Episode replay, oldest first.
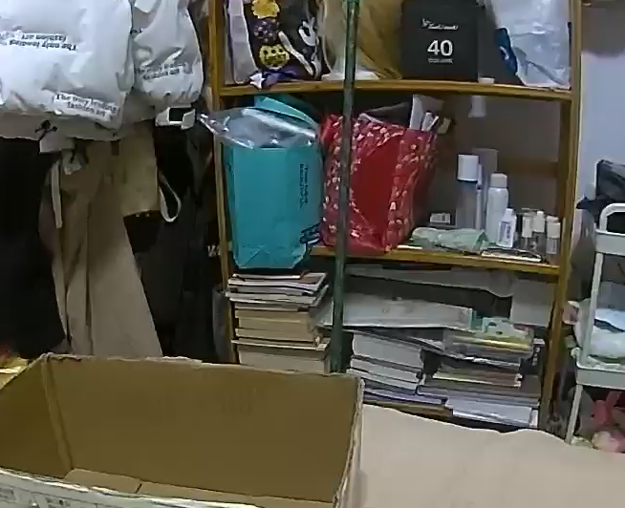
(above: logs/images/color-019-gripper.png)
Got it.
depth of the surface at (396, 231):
1123 mm
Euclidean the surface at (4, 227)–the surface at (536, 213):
1049 mm
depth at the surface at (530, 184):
1224 mm
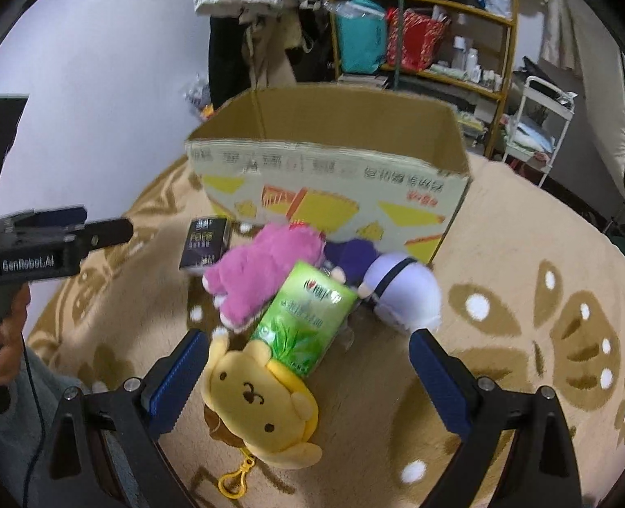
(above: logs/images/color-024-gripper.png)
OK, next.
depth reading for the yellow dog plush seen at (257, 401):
142 mm
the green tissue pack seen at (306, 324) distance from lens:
173 mm
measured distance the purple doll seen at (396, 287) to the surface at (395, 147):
200 mm
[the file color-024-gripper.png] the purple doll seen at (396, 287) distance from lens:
166 mm
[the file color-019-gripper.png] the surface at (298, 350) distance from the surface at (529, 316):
479 mm
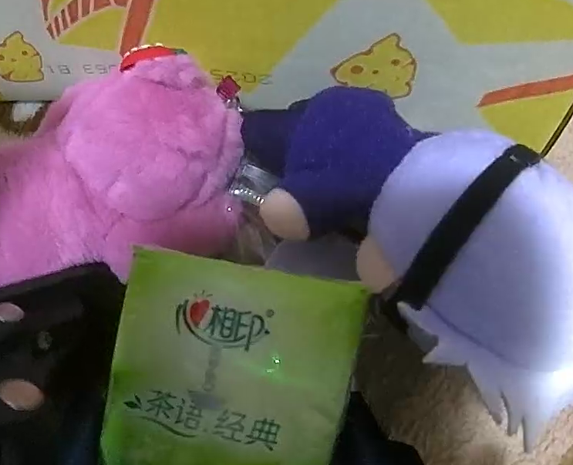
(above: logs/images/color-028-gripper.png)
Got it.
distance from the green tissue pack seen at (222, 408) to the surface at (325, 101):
76 mm
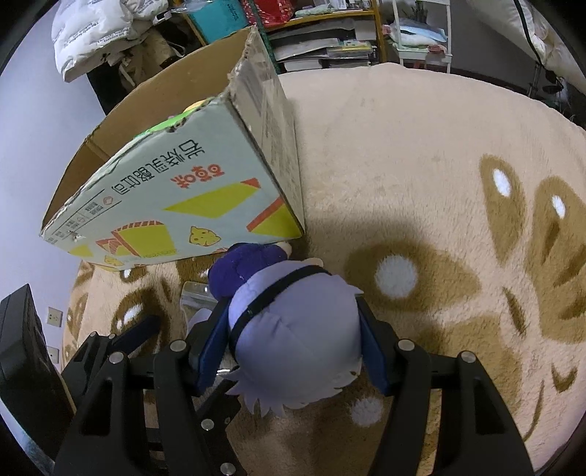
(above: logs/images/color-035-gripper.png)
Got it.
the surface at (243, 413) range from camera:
119 mm
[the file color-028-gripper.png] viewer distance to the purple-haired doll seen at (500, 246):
86 mm
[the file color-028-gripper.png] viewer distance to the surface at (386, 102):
121 mm
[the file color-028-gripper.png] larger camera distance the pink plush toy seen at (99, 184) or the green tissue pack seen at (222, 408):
The pink plush toy
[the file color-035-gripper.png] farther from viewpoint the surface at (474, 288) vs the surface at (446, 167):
The surface at (446, 167)
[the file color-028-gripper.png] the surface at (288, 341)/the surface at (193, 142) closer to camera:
The surface at (288, 341)
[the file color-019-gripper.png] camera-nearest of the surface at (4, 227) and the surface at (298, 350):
The surface at (4, 227)
